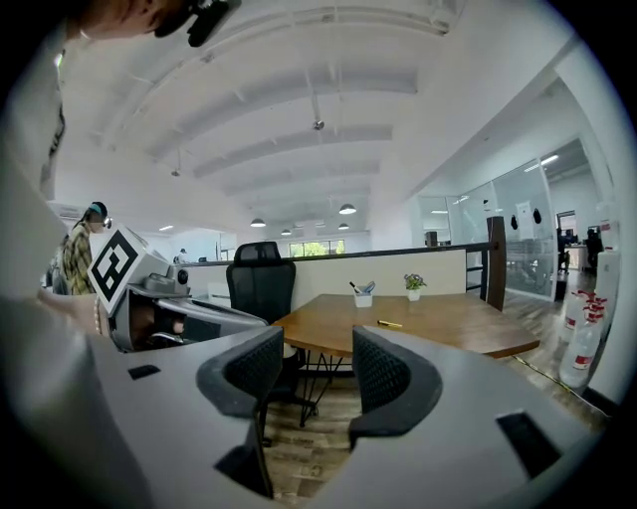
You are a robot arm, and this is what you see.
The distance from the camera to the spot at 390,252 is 107.1cm.
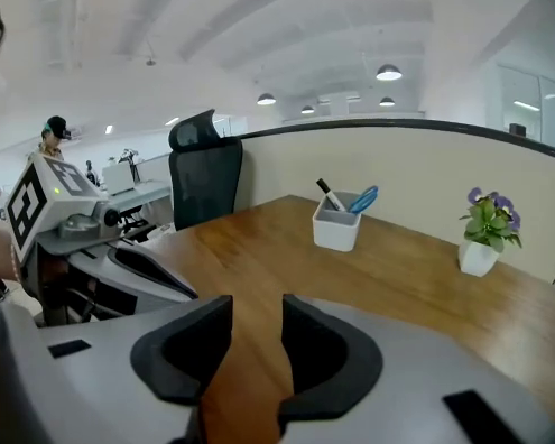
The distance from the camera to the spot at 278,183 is 71.6cm.
